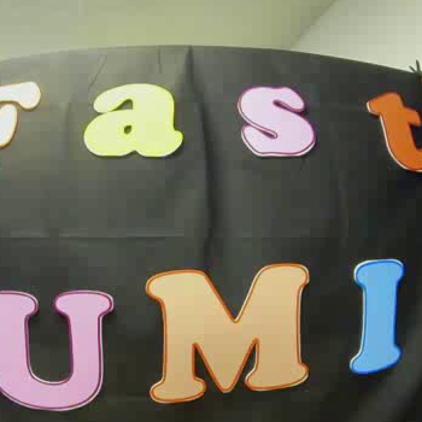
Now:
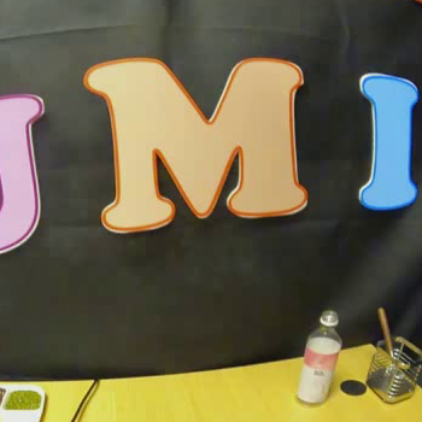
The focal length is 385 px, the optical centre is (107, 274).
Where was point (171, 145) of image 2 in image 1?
[206, 339]
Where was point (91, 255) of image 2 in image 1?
[137, 416]
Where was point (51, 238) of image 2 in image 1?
[107, 403]
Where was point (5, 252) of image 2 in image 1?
[68, 410]
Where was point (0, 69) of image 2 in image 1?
[78, 261]
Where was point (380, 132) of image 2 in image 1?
[369, 311]
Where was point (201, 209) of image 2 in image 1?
[226, 386]
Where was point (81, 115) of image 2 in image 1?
[141, 313]
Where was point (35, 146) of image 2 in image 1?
[103, 334]
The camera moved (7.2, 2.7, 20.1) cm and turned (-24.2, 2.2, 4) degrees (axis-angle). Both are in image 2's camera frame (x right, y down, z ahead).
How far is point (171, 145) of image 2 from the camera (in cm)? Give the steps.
In image 1: (206, 339)
Lens distortion: too large to triangulate
Depth ≈ 54.9 cm
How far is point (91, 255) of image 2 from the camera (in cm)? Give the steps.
In image 1: (137, 416)
Lens distortion: too large to triangulate
Depth ≈ 63.4 cm
